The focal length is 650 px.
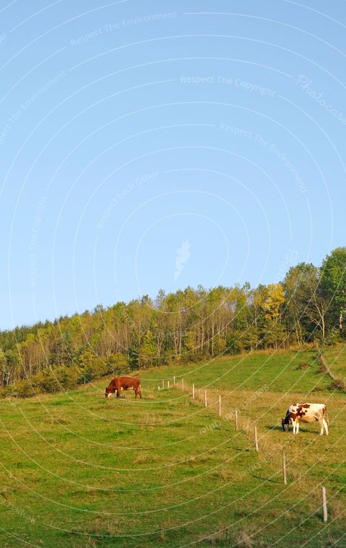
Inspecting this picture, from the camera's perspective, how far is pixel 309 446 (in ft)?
92.4

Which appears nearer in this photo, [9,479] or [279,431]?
[9,479]

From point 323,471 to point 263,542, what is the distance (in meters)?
8.35

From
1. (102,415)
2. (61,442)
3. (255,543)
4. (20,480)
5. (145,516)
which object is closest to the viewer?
(255,543)

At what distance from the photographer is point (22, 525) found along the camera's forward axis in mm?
18251

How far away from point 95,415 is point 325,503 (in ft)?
71.1

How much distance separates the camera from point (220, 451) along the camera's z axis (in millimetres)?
27430

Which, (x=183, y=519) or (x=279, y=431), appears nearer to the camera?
(x=183, y=519)

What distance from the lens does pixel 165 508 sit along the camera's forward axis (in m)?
19.3

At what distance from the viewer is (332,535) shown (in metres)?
16.3

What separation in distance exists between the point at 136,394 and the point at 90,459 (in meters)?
21.5

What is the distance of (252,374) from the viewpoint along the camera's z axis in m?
67.2

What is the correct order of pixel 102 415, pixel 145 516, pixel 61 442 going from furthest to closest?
pixel 102 415
pixel 61 442
pixel 145 516

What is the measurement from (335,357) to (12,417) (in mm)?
42598

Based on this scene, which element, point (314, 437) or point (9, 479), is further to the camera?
point (314, 437)

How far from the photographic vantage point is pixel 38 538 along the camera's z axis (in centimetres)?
1687

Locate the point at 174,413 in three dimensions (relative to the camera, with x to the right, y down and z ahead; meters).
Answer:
(0.11, 8.13, 37.92)

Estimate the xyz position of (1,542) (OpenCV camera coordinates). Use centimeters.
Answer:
(-438, 688, 1669)

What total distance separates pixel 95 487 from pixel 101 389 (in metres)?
39.2

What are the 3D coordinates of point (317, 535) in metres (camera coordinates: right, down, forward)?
(3.65, 6.61, 16.40)

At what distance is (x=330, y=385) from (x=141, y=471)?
3279 cm

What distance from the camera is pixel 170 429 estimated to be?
107ft

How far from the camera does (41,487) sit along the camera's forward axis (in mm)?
22940
